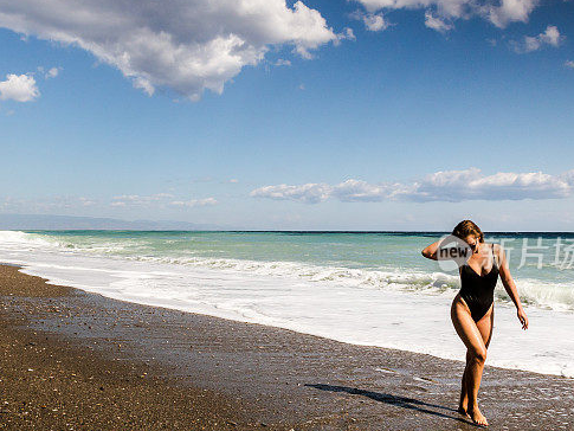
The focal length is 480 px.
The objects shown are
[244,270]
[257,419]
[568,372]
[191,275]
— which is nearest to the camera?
[257,419]

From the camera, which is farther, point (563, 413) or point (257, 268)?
point (257, 268)

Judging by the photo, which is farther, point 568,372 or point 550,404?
point 568,372

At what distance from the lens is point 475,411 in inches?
194

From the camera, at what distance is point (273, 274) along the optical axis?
2228cm

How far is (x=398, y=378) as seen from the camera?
638 cm

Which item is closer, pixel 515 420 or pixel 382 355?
pixel 515 420

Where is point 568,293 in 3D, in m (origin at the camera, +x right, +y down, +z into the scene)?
(7.93, 2.29, 14.83)

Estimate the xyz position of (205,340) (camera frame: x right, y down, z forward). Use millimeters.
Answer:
(-1391, 2120, 7924)

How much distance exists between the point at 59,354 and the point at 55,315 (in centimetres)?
343

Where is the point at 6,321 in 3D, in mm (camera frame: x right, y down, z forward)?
(-5216, 1969, 8300)

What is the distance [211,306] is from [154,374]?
6.20 m

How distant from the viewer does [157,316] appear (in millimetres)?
9976

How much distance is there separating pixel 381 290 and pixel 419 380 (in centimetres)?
1039

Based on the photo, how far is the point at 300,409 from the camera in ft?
16.0

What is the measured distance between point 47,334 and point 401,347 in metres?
5.92

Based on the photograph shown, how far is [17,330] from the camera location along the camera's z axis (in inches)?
298

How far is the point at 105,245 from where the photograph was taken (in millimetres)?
51333

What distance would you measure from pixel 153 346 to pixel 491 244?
16.2 ft

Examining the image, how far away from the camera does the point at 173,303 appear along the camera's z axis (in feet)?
39.8

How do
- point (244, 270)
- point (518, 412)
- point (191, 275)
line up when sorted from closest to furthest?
point (518, 412) < point (191, 275) < point (244, 270)

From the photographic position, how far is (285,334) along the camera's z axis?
8781 millimetres

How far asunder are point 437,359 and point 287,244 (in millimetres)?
55839
